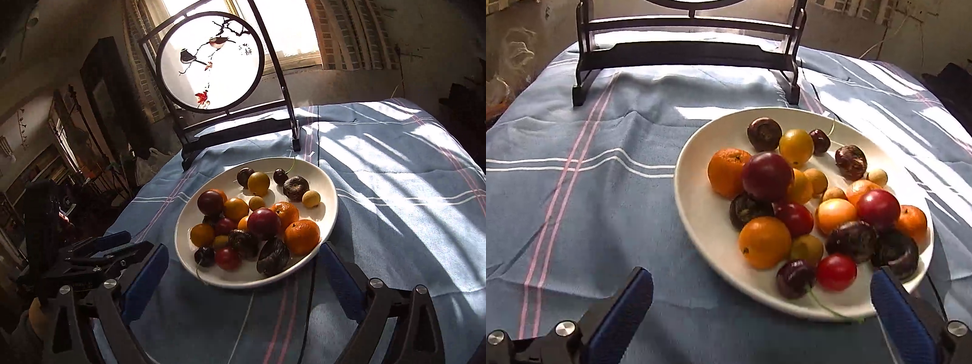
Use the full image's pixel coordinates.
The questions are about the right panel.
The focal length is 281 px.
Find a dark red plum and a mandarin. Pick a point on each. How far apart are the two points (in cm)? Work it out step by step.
Dark red plum: at (767, 176), depth ≈ 21.2 cm
Mandarin: at (728, 172), depth ≈ 23.8 cm
Gap in the image plane ≈ 3.4 cm
Depth gap = 23.8 - 21.2 = 2.6 cm
Distance = sqrt(gap in the image plane^2 + depth gap^2) = sqrt(3.4^2 + 2.6^2) = 4.3 cm
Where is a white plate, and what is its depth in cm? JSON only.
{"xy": [699, 214], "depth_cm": 22.4}
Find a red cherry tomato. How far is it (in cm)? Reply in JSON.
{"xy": [836, 271], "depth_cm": 19.7}
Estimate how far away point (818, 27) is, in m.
1.004
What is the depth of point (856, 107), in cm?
46.9
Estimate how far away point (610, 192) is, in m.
0.222
